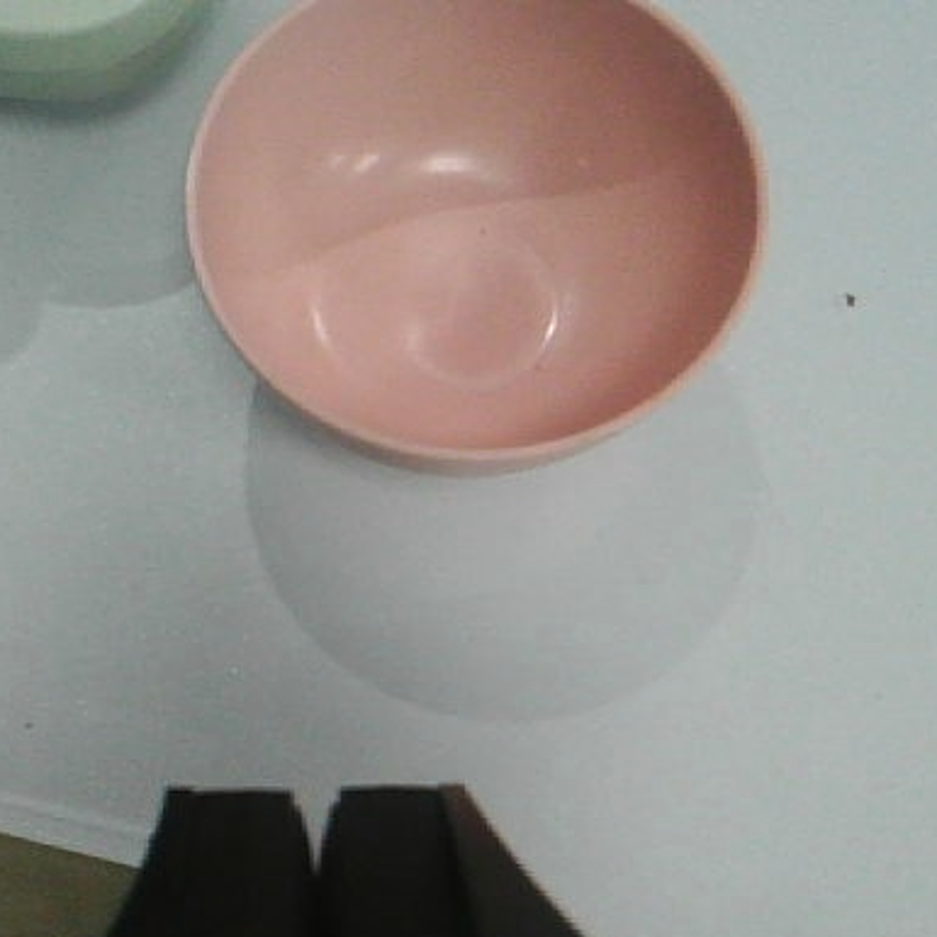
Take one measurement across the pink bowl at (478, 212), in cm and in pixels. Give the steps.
Physical span ≈ 13.2 cm
Edges: (191, 234), (760, 234)
Span in the image = 760 − 191 = 569 px
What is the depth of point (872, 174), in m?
0.338
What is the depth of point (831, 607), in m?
0.302
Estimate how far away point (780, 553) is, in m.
0.307
